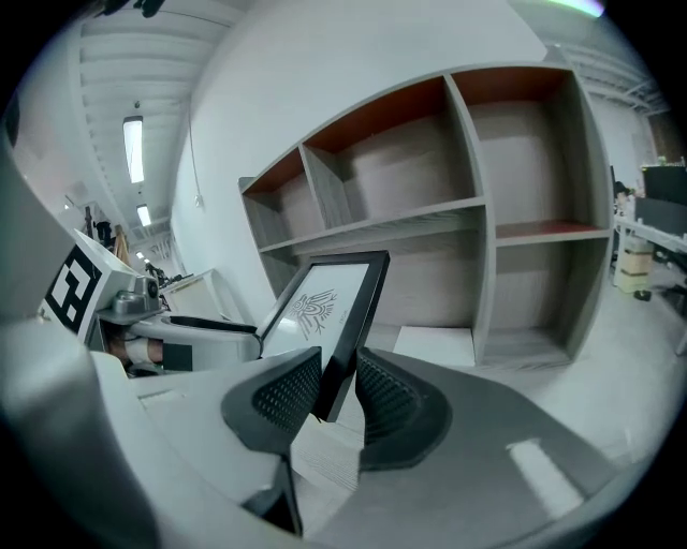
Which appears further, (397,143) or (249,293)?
(249,293)

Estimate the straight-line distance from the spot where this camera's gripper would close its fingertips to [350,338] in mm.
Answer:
15

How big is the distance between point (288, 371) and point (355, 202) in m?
0.42

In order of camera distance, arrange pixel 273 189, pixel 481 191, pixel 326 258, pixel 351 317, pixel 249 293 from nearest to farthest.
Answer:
pixel 351 317
pixel 326 258
pixel 481 191
pixel 273 189
pixel 249 293

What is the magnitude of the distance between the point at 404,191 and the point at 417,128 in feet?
0.50

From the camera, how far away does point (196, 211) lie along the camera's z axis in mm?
1140

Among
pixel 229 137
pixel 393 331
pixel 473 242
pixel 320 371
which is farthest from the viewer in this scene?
pixel 229 137

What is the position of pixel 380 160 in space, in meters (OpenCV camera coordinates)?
(0.092, -0.270, 0.342)

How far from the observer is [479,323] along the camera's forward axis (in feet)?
0.90

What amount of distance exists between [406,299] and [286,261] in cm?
44.2

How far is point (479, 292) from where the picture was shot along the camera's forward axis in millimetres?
286

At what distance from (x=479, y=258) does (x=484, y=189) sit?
162 millimetres

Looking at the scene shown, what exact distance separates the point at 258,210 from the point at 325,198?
30.9 cm

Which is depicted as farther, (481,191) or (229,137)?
(229,137)

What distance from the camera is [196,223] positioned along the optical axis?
123.4 centimetres

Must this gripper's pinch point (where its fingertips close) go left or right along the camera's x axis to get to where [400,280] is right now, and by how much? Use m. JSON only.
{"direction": "right", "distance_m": 0.166}

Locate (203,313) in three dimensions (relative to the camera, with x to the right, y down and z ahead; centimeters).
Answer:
(-103.3, 31.2, 96.9)

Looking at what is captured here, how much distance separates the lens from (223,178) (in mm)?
743

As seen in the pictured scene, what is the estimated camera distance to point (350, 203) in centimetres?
42.4

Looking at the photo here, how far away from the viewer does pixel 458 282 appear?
13.71 inches

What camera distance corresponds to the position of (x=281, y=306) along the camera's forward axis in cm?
14.6

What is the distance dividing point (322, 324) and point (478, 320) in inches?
13.96

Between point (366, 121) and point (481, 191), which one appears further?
point (366, 121)

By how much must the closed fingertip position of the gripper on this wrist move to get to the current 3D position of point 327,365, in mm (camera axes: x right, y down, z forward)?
(-4, 14, 1)

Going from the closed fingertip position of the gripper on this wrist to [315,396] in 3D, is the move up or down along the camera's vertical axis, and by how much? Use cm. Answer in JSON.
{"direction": "down", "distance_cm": 3.2}

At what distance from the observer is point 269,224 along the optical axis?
55.1 centimetres

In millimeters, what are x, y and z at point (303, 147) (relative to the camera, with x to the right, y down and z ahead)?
(-85, -269, 295)
